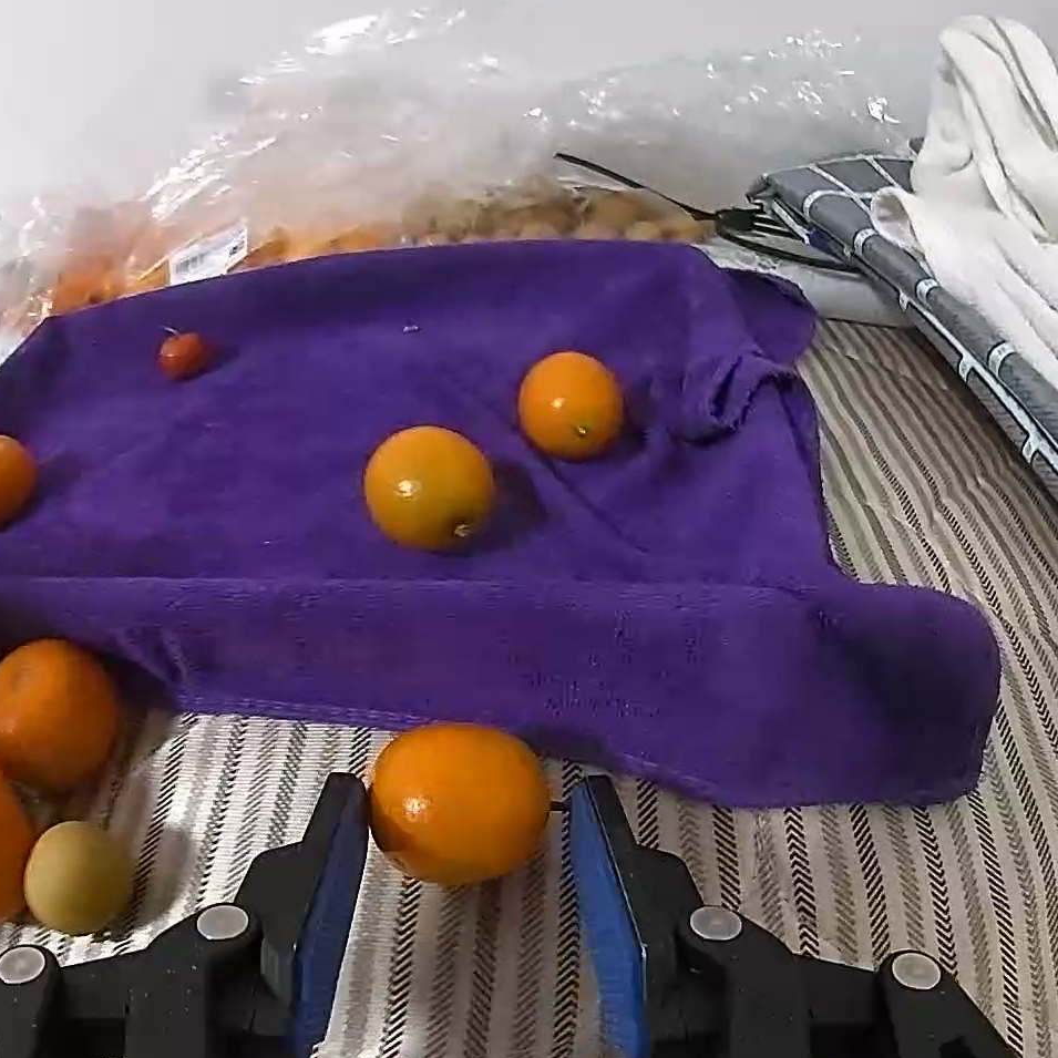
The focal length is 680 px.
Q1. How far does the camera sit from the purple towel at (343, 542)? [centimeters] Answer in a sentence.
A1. The purple towel at (343, 542) appears at a camera distance of 19.0 cm.

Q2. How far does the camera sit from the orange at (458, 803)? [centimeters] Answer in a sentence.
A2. The orange at (458, 803) appears at a camera distance of 10.8 cm.

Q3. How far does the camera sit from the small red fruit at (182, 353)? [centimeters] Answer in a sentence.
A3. The small red fruit at (182, 353) appears at a camera distance of 27.0 cm.

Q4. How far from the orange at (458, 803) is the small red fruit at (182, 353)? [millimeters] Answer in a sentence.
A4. Going straight from the small red fruit at (182, 353) to the orange at (458, 803) covers 253 mm.

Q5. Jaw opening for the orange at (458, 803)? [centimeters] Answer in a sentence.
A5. The true width of the orange at (458, 803) is 3.0 cm.

